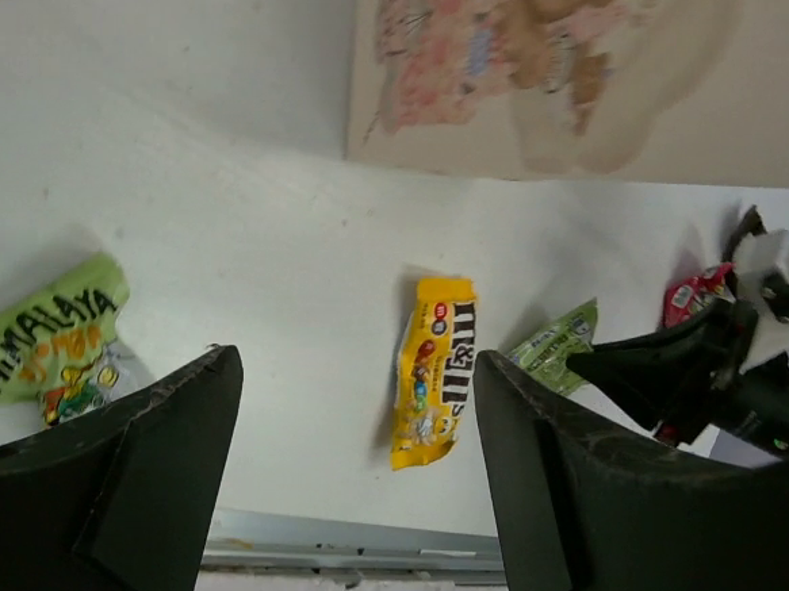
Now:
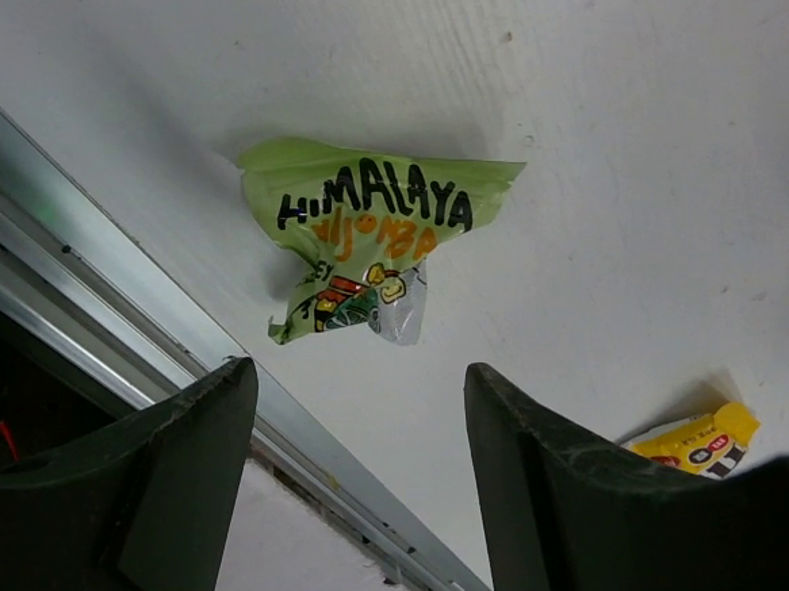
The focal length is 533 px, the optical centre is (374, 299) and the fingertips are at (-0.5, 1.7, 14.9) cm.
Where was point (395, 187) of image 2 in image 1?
[49, 316]
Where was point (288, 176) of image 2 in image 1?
out of view
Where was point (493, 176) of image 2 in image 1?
[105, 268]
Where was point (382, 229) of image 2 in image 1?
[54, 346]
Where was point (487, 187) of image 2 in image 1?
[109, 276]
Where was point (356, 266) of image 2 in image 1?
[52, 379]
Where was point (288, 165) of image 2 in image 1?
out of view
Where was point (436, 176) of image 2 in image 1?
[73, 292]
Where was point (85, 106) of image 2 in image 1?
out of view
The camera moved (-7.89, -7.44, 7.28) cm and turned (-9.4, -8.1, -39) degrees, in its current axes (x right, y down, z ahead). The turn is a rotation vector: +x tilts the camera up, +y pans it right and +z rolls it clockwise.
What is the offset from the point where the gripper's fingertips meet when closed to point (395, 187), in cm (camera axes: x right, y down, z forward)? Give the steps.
Same point in image 1: (49, 316)
Lens distortion: small
Without the rotation = (49, 316) rotated by (9.4, 8.1, 39) degrees = (216, 57)
Shift in x = 216 − 395 = -179 px
Pixels from centre = 216 − 374 = -158 px
Depth = (focal length × move right − pixels from centre × move ahead) / shift = (533 × (-7.89) − (-158) × 7.28) / (-179) = (-4205.37 − (-1150.24)) / (-179) = -3055.13 / (-179) = 17.1 cm
Right of the camera = (x − centre x) × depth / focal length = (395 − 374) × 17.1 / 533 = 0.7 cm
Down from the camera = (y − centre y) × depth / focal length = (187 − 299) × 17.1 / 533 = -3.6 cm
From the fingertips = (right, down, depth) − fingertips = (0.7, -3.6, 17.1) − (-0.5, 1.7, 14.9) = (1.2, -5.3, 2.2) cm
If I closed now, would that point be between the fingertips? no
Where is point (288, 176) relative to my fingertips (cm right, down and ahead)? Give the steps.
Same point in image 1: out of view, so can't triangulate
Depth ≈ 16.5 cm
Right of the camera = (x − centre x) × depth / focal length = (288 − 374) × 16.5 / 533 = -2.7 cm
Down from the camera = (y − centre y) × depth / focal length = (176 − 299) × 16.5 / 533 = -3.8 cm
From the fingertips = (right, down, depth) − fingertips = (-2.7, -3.8, 16.5) − (-0.5, 1.7, 14.9) = (-2.2, -5.5, 1.6) cm
If I closed now, would that point be between the fingertips? no
